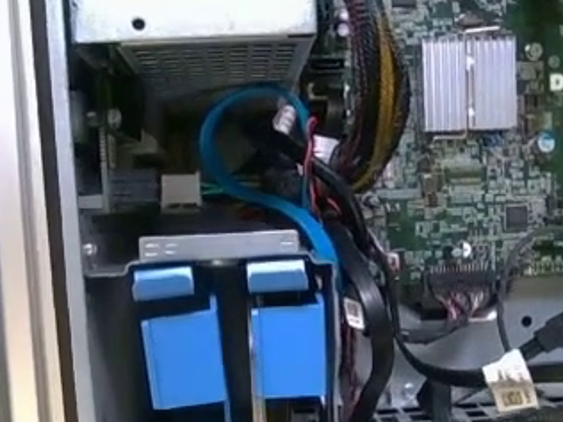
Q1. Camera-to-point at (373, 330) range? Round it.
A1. 9 in

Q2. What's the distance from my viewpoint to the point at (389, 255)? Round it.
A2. 13 in

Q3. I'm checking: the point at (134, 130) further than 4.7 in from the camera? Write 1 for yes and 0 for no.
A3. 1

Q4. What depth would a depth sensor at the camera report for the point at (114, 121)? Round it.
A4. 8 in

